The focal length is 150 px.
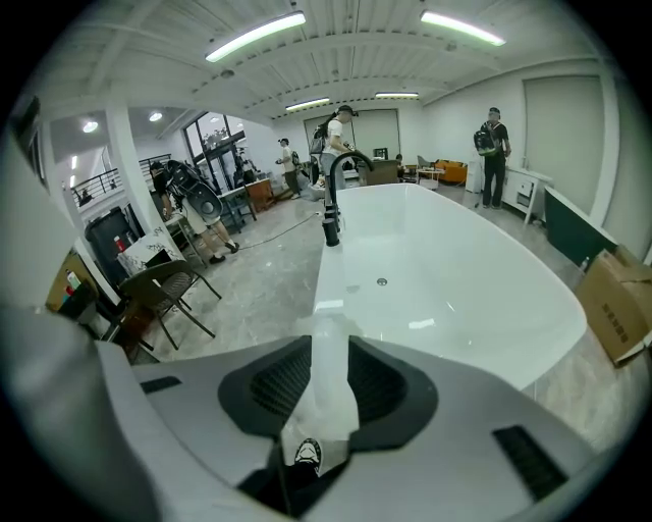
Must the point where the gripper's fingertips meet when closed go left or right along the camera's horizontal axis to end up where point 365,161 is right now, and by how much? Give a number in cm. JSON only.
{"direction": "right", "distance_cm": 15.3}

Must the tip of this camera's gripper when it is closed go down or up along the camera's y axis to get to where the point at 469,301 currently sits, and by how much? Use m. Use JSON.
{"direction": "down", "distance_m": 0.137}

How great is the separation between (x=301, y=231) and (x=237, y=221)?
1.762 m

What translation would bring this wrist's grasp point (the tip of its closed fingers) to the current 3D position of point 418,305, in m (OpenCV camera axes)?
(0.487, 0.185, 0.643)

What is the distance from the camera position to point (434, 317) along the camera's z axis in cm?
66.3

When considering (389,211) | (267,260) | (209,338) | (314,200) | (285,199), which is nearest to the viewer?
(209,338)

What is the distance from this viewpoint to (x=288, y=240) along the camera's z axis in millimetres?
1968

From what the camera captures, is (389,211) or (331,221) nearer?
(331,221)

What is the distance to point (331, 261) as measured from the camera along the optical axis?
45.0 cm

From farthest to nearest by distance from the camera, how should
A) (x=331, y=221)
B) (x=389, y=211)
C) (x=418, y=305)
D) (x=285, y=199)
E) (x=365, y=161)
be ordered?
(x=285, y=199)
(x=389, y=211)
(x=418, y=305)
(x=365, y=161)
(x=331, y=221)

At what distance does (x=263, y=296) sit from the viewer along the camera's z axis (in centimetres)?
119.2

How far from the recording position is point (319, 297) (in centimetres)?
34.6

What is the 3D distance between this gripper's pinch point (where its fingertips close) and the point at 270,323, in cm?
101.0

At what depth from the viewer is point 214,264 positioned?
1.829 metres

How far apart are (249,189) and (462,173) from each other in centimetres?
542.3

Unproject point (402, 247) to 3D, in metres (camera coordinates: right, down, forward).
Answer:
(0.600, -0.116, 1.185)

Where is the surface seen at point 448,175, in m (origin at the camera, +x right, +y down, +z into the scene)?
(3.111, -2.235, 3.110)

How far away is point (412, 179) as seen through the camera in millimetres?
3688

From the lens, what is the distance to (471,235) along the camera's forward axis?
568 millimetres

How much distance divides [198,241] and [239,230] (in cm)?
80.2

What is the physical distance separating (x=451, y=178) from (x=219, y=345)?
532.7 centimetres

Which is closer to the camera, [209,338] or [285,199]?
[209,338]

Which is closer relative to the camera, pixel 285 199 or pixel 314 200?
pixel 314 200

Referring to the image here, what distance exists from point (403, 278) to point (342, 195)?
851 mm

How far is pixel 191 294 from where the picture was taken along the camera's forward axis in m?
1.375

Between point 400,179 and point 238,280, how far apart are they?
455.7 centimetres

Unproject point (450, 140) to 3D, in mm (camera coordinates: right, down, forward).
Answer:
(3469, -3472, 3010)
